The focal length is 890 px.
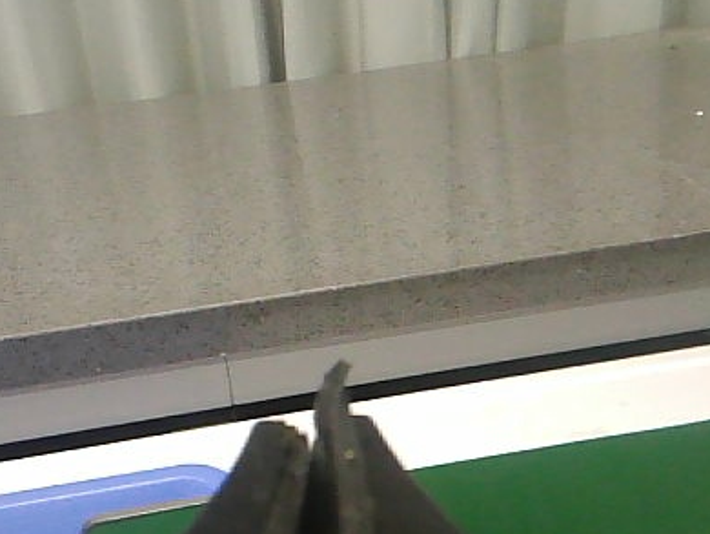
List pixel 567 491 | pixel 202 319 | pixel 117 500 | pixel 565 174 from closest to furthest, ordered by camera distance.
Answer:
1. pixel 567 491
2. pixel 117 500
3. pixel 202 319
4. pixel 565 174

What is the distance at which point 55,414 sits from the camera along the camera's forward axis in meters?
0.61

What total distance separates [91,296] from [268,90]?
0.61 meters

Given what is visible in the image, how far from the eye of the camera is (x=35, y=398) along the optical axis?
0.60 meters

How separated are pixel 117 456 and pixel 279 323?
0.14 meters

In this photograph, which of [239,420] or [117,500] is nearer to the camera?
[117,500]

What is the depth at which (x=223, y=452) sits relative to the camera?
0.60 meters

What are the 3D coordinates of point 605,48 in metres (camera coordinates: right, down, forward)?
(0.325, -0.285, 1.187)

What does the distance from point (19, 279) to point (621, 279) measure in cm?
43.8

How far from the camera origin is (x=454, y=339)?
2.107 feet

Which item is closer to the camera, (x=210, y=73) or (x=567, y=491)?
(x=567, y=491)

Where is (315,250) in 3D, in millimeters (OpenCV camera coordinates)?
(-29, -12, 666)

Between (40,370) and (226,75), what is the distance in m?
0.69

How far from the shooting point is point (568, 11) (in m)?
1.28

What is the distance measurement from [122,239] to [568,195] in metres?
0.36

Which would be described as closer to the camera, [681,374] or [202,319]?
[202,319]

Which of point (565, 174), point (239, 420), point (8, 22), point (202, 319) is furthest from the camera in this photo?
point (8, 22)

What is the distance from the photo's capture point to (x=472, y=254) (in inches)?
24.99

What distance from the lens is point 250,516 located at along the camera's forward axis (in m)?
0.09

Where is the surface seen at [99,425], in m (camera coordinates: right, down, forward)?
(-0.179, 0.111, 0.618)

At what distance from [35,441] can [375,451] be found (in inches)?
22.31

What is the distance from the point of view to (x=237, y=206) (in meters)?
0.77

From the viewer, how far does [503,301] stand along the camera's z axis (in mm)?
628
